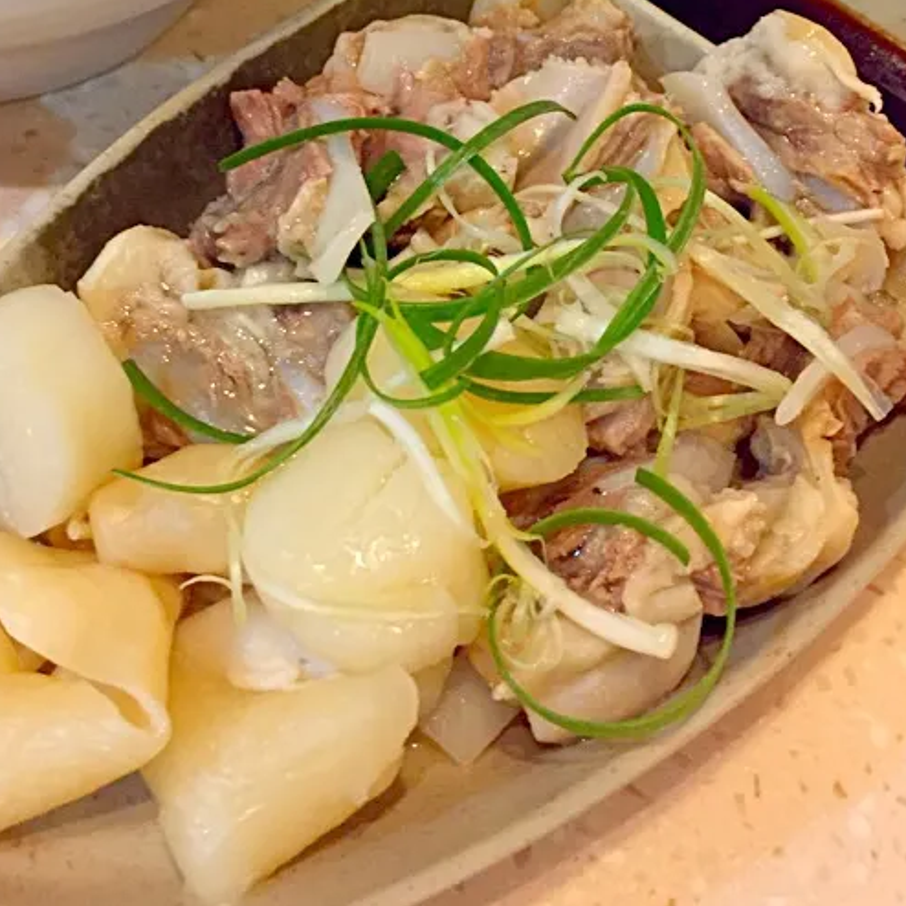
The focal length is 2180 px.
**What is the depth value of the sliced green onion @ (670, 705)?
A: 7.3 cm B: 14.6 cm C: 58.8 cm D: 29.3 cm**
D

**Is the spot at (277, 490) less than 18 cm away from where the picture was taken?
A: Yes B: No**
B

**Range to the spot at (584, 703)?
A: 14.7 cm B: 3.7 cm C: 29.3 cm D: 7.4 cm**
C

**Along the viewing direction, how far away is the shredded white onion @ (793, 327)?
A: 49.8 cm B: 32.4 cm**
B

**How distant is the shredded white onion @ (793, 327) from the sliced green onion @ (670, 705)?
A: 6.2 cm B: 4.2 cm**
A

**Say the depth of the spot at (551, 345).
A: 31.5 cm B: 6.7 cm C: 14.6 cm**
A

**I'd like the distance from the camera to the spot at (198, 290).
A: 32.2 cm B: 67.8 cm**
A

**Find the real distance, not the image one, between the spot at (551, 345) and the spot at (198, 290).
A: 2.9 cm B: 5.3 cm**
B

